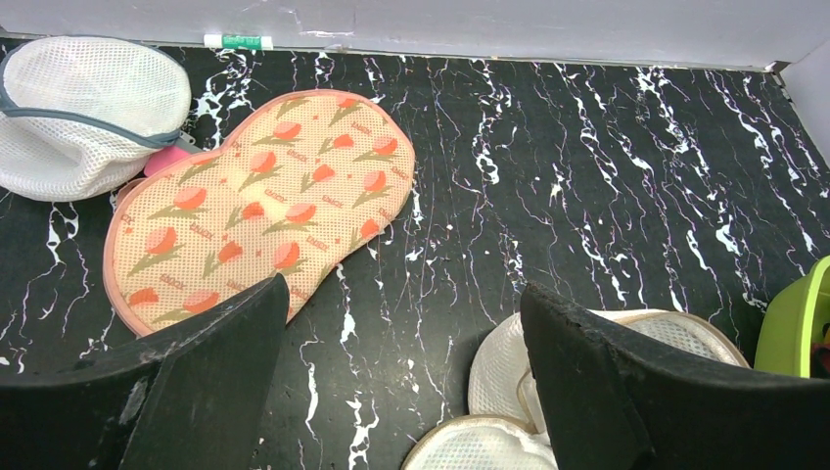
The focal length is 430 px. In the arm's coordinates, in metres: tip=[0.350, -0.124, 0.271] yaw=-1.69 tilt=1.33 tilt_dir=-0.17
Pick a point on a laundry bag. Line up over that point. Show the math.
Laundry bag: at (93, 90)
Spot straight below the gripper: (351, 384)
Offset right in the picture ≈ -0.277 m
Offset up in the picture ≈ 0.271 m
Picture right, in the arm's axes = (cos(yaw), sin(yaw)) = (cos(-1.69), sin(-1.69)) = (-0.119, -0.993)
Picture up, in the arm's axes = (-sin(yaw), cos(yaw)) = (0.993, -0.119)
Move = offset right × picture right + offset up × picture up = -0.277 × (-0.119, -0.993) + 0.271 × (0.993, -0.119) = (0.302, 0.243) m
New position = tip + move = (0.350, -0.124) + (0.302, 0.243) = (0.652, 0.119) m
Length of the move = √(0.302² + 0.243²) = 0.388 m
Lined up before moving (within 0.02 m)? 0.388 ≥ 0.02, so no
